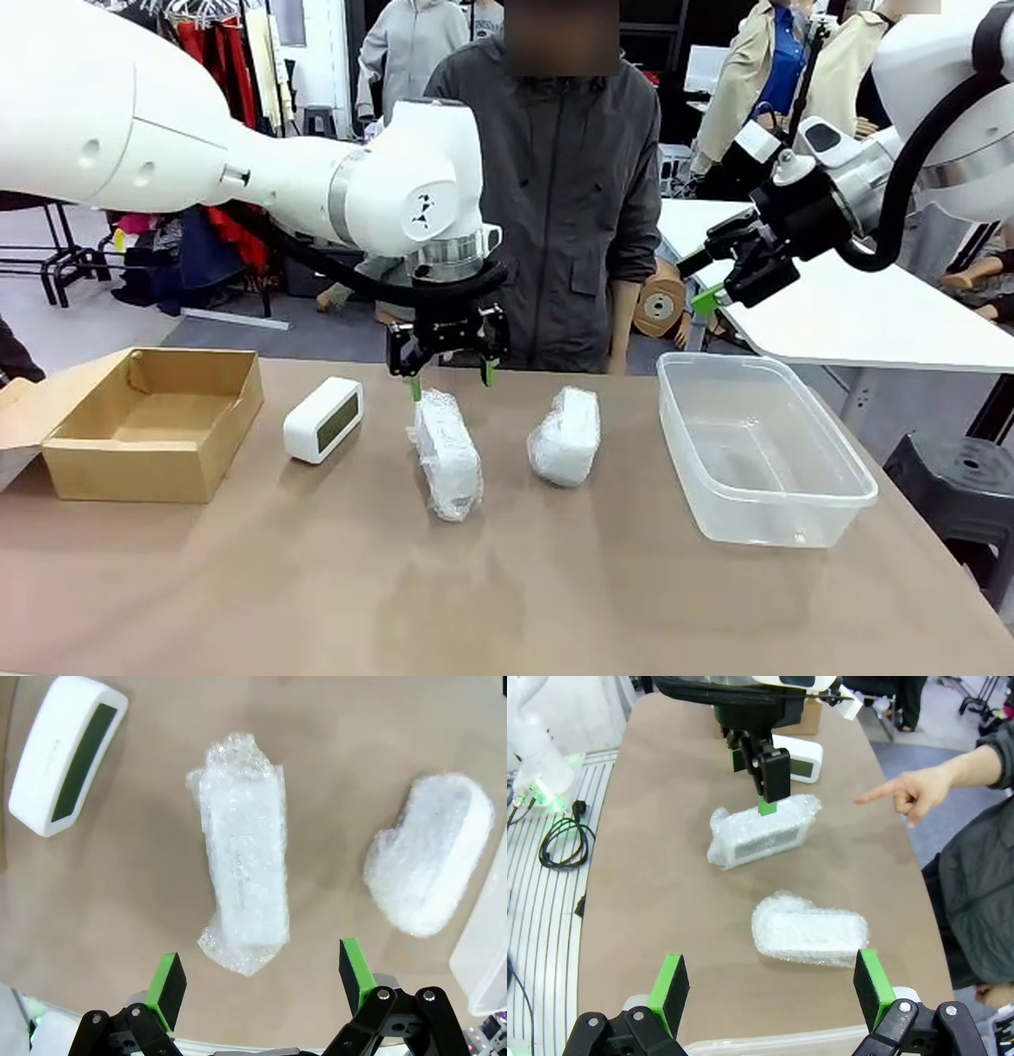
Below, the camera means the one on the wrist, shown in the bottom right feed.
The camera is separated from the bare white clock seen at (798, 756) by 568 millimeters.
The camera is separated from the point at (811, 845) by 551 millimeters.
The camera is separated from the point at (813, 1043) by 351 millimeters.
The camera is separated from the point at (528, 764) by 639 millimeters.
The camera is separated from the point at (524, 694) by 484 millimeters.
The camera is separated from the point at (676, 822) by 568 millimeters.
